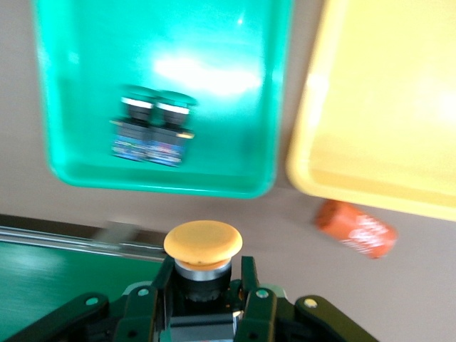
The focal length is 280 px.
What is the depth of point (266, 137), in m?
0.31
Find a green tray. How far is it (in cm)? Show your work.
Location: (214, 51)
Opposite edges: (43, 99), (281, 99)
Apparent span = 281 - 43 = 238 px
Real span ≈ 25.6 cm
Distance from the camera = focal length × real span / apparent span = 280 × 25.6 / 238 = 30.1 cm
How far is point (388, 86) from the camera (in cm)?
30.9
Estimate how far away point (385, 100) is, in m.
0.31
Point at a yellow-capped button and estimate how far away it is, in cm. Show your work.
Location: (200, 244)
Opposite edges: (164, 245), (241, 245)
Apparent span = 241 - 164 = 77 px
Real span ≈ 4.0 cm
Distance from the camera = focal length × real span / apparent span = 280 × 4.0 / 77 = 14.5 cm
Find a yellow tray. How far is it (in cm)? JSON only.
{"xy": [374, 140], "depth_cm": 32.4}
